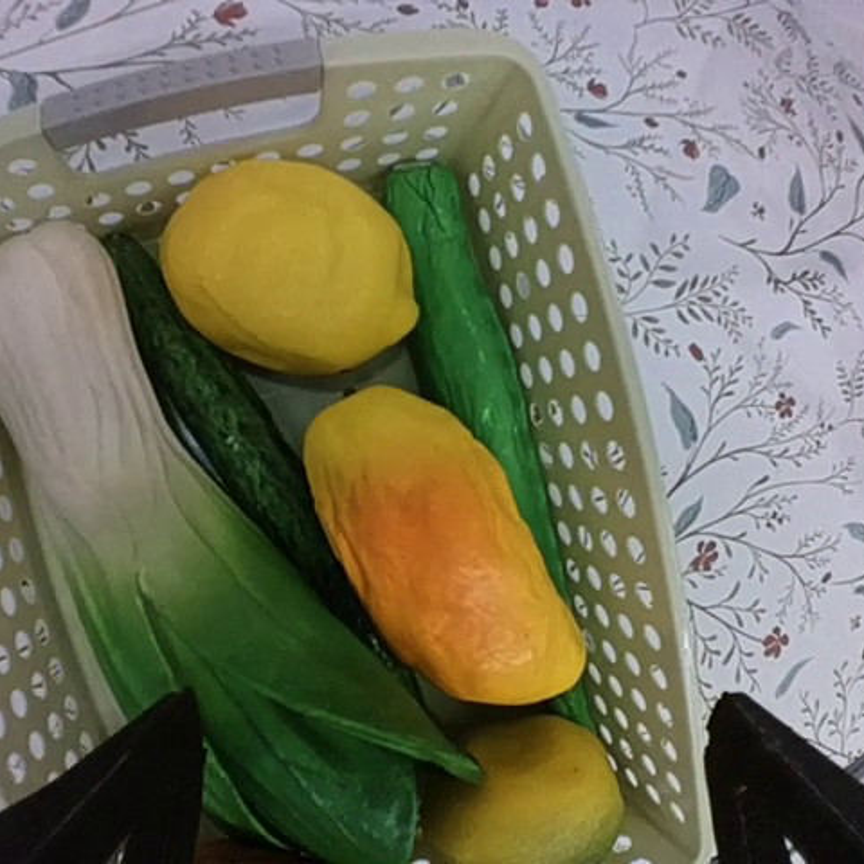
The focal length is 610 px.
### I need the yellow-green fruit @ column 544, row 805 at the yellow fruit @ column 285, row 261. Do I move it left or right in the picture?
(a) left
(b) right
(a) left

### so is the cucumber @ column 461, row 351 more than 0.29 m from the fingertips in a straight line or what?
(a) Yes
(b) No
(b) No

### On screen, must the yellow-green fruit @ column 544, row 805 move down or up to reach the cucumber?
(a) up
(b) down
(a) up

